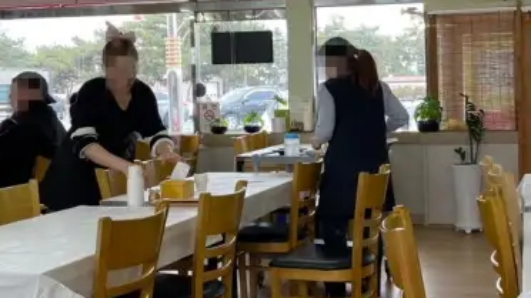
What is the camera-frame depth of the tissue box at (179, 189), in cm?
382.2
